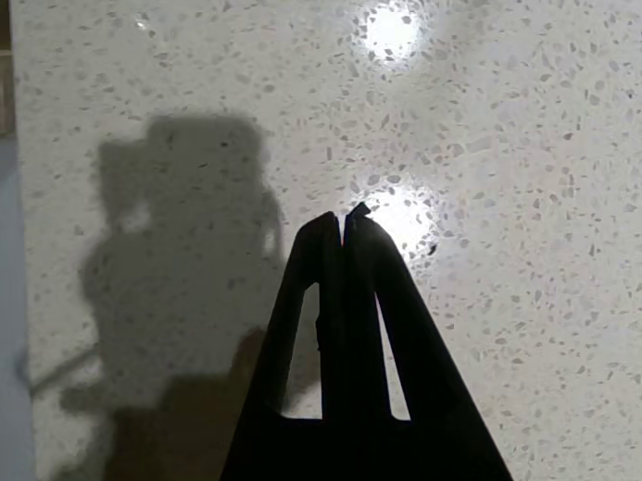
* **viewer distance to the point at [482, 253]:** 27.8cm
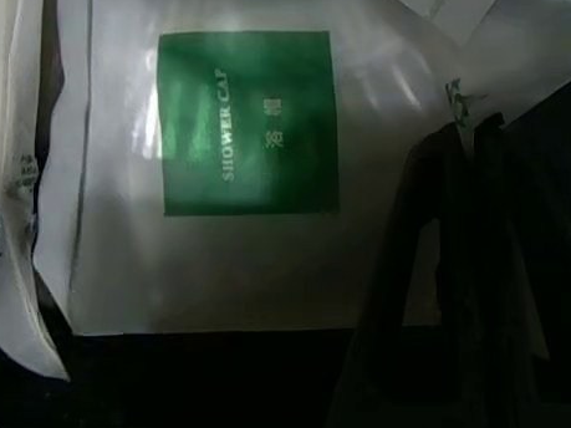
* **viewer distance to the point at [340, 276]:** 15.3cm
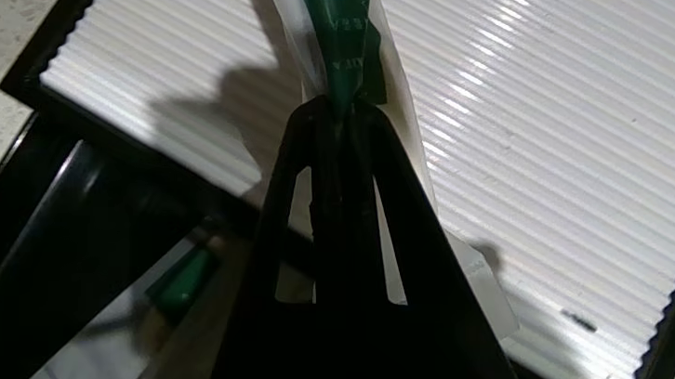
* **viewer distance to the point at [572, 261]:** 19.0cm
